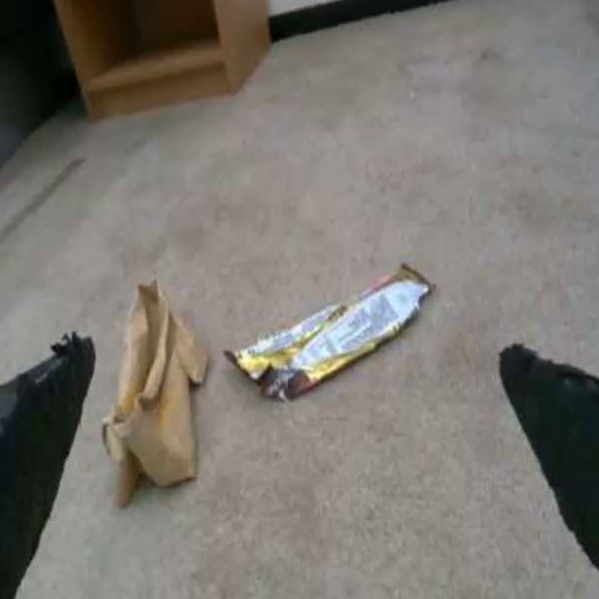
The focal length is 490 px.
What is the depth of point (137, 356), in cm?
44.5
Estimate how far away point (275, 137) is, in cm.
86.7
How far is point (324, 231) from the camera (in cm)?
61.1
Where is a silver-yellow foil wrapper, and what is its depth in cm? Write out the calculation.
Location: (300, 357)
Opposite edges: (251, 378), (432, 289)
Size in pixels = √((432 - 251)² + (378 - 289)²) = 202 px
Actual size ≈ 19.4 cm
Depth = focal length × actual size / size in pixels = 490 × 19.4 / 202 = 47.1 cm
